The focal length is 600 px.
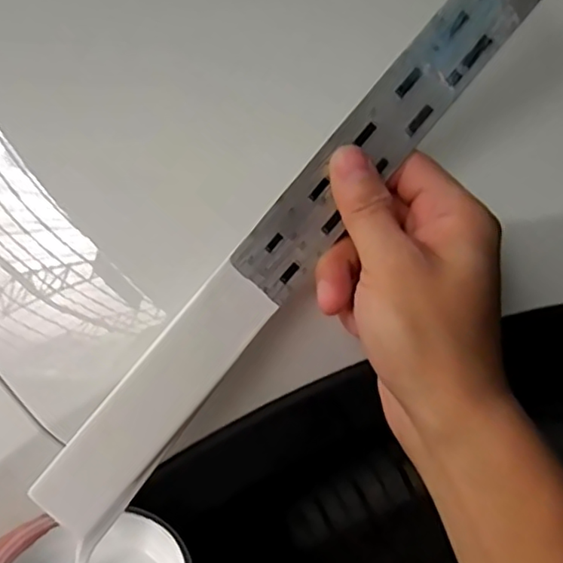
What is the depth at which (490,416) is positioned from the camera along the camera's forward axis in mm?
214

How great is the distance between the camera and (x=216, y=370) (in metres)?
0.26

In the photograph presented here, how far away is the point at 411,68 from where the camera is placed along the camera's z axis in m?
0.26

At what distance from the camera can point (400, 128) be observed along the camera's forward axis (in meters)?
0.26

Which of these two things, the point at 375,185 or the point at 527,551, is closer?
the point at 527,551

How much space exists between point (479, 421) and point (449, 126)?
161 millimetres

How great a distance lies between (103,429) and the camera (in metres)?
0.25

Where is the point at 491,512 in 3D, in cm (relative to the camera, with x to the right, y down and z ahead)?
(7.2, 8.0, 21.3)

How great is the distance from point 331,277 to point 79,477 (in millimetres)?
136

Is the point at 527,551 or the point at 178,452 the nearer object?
the point at 527,551

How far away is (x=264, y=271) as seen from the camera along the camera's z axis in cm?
25.8

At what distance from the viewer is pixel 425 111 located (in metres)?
0.26

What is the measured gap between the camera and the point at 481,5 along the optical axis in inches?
10.33

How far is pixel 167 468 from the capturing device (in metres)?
0.30

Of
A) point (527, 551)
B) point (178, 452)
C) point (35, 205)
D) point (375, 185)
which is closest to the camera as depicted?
point (527, 551)

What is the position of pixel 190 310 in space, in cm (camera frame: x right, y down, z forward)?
(-3.9, 1.3, 25.4)

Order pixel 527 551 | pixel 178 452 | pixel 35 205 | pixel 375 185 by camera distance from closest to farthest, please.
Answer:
pixel 527 551, pixel 375 185, pixel 178 452, pixel 35 205

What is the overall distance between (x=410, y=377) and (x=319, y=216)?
0.261ft

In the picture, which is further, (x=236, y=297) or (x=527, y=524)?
(x=236, y=297)

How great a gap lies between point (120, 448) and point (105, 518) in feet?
0.11

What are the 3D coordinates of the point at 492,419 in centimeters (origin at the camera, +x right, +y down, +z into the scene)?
(7.3, 4.8, 21.4)

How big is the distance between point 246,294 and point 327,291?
0.03 metres
